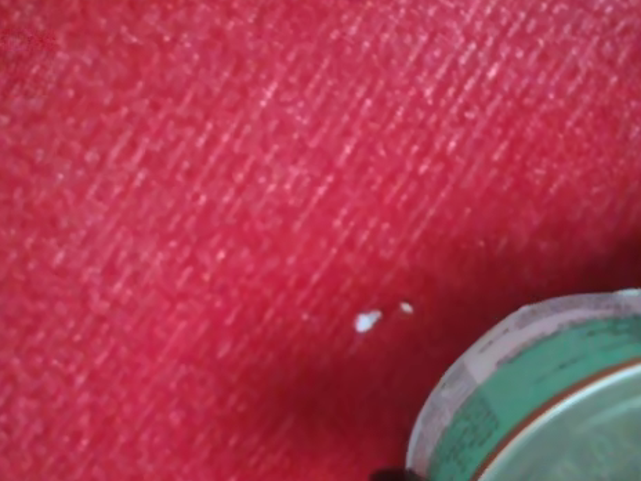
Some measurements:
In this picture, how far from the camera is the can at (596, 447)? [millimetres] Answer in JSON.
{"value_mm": 89}
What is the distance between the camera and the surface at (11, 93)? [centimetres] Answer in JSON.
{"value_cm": 11.7}
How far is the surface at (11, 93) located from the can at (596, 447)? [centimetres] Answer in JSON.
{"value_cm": 8.8}
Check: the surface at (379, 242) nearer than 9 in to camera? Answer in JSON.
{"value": true}
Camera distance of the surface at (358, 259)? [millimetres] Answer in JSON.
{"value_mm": 122}
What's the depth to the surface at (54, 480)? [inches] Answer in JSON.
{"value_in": 5.0}
